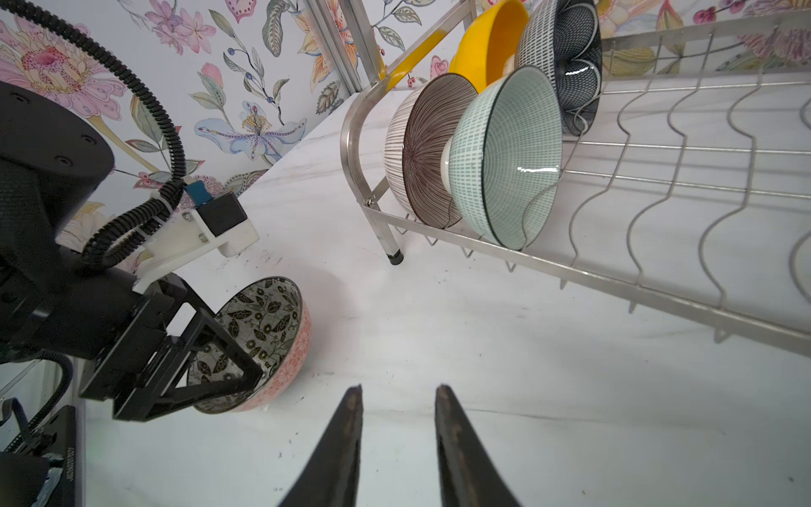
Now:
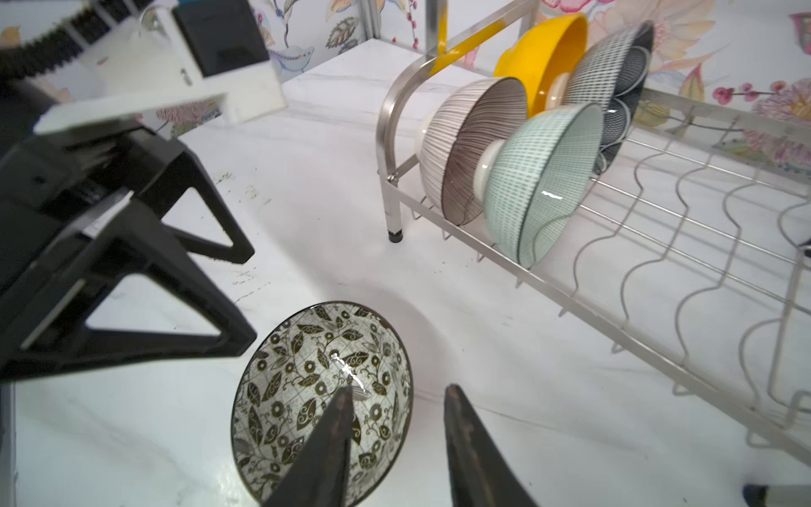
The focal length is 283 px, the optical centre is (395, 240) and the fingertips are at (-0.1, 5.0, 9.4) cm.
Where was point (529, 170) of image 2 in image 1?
[473, 148]
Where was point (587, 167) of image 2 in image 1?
[557, 131]
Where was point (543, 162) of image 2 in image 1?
[483, 136]
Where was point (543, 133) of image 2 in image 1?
[478, 110]
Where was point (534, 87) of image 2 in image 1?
[481, 77]
